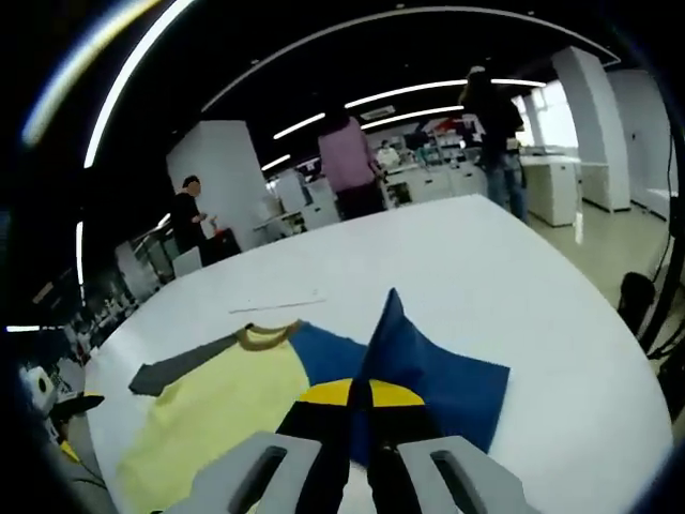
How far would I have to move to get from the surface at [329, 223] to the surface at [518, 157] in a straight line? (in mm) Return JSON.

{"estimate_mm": 2034}

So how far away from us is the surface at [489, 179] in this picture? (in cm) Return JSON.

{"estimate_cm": 165.6}

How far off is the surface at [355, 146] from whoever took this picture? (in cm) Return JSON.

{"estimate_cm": 161.0}

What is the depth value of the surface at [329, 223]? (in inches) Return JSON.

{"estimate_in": 93.0}

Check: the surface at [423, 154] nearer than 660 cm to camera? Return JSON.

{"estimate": true}

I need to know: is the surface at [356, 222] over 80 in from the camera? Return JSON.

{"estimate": false}

